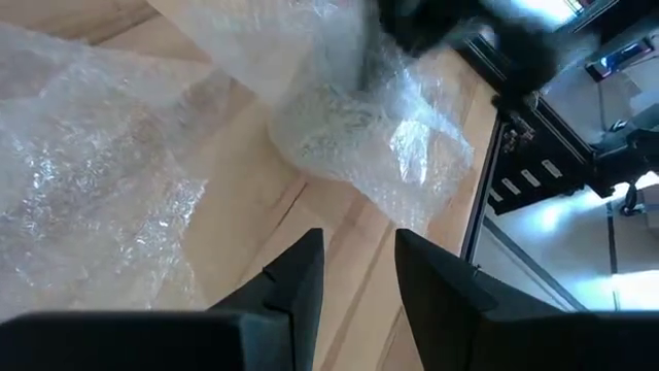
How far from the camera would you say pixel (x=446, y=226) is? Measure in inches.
14.9 inches or so.
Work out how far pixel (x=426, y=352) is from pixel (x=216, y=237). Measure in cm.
That's roughly 20.0 centimetres.
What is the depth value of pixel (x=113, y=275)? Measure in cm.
It's 20.7 centimetres away.
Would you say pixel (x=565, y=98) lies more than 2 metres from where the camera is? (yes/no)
Yes.
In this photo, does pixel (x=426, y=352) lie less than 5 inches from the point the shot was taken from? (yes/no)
Yes.
